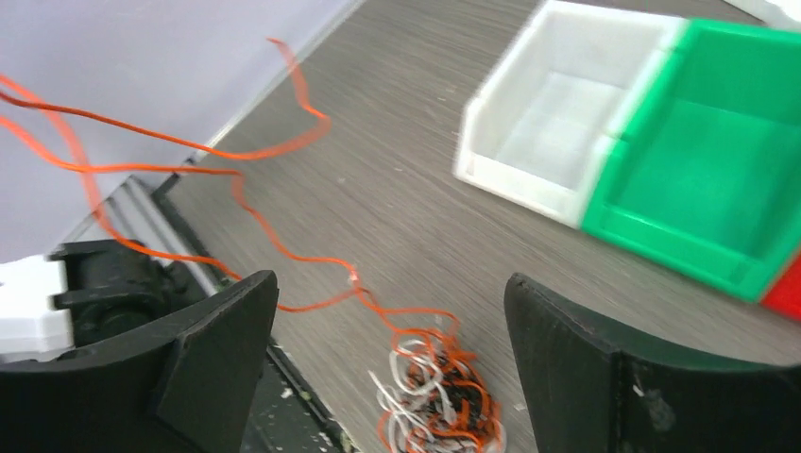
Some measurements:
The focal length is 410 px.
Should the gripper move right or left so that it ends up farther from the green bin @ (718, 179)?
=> left
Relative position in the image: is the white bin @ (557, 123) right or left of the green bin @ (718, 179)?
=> left
